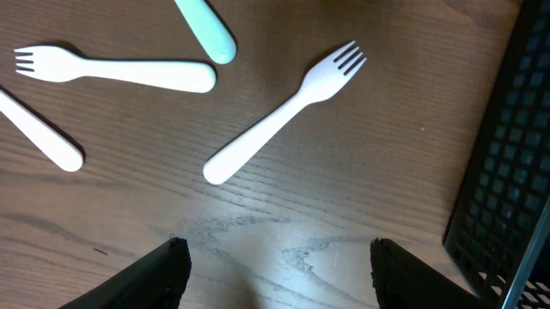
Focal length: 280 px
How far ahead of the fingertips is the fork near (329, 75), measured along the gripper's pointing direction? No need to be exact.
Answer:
It's 14 cm.
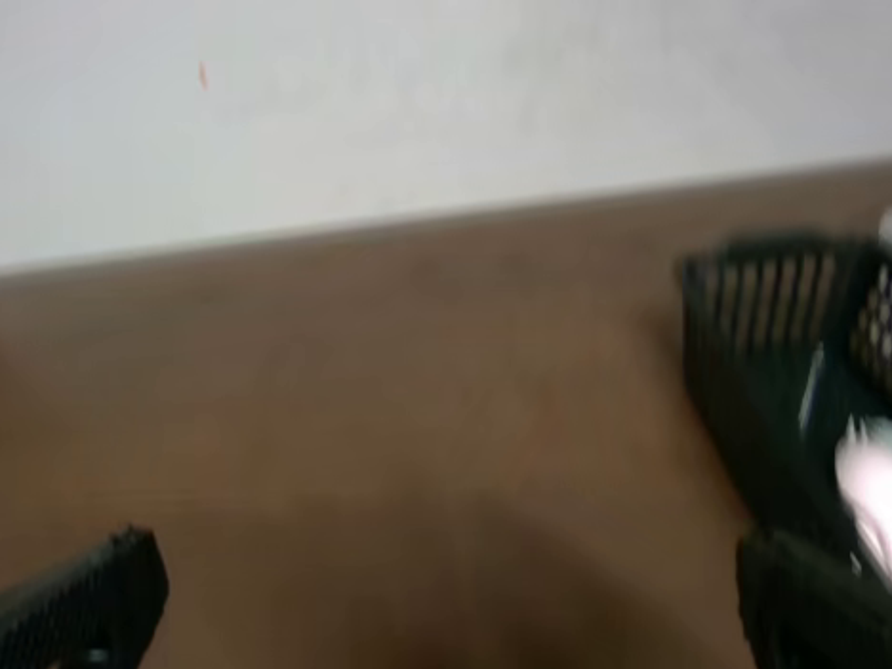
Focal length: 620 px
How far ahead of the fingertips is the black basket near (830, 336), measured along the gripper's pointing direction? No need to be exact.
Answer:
It's 29 cm.
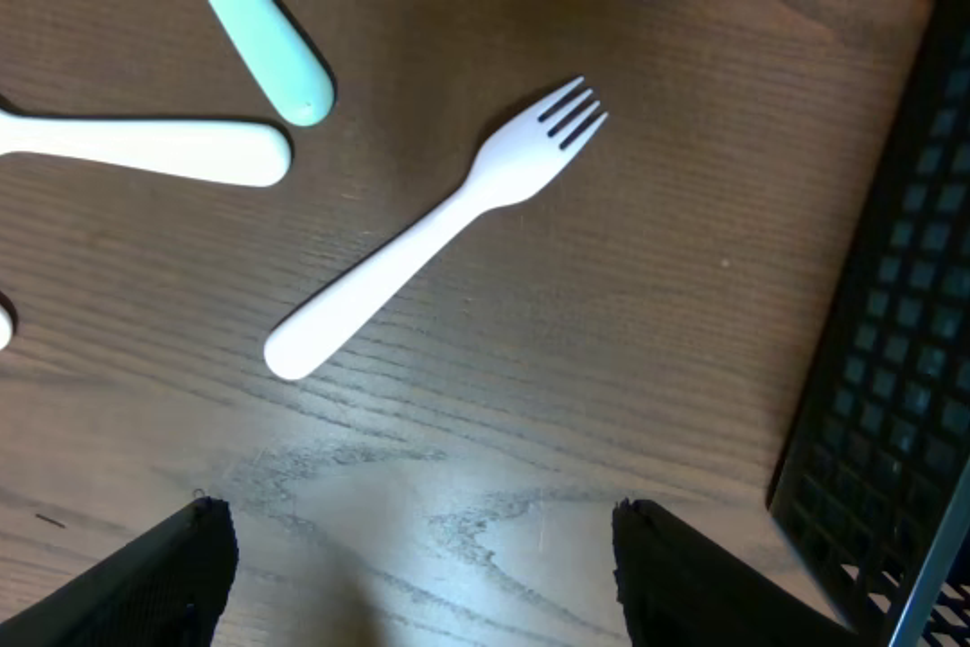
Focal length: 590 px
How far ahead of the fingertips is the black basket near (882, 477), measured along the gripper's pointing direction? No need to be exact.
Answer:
It's 7 cm.
